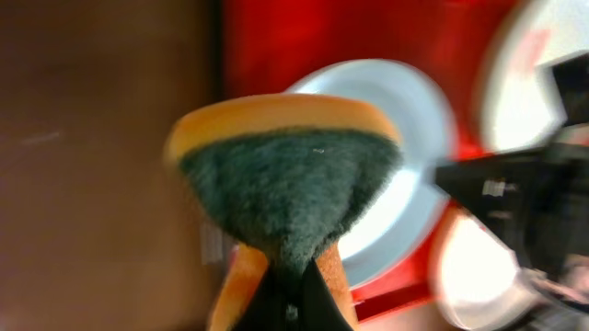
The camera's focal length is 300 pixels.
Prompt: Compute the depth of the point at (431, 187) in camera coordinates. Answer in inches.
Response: about 10.5 inches

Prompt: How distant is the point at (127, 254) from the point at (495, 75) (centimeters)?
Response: about 32.2 centimeters

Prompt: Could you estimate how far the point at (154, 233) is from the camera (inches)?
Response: about 7.4 inches

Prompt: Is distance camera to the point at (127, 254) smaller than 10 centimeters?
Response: no

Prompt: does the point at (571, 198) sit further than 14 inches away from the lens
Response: no

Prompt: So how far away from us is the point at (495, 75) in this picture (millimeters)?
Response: about 261 millimeters

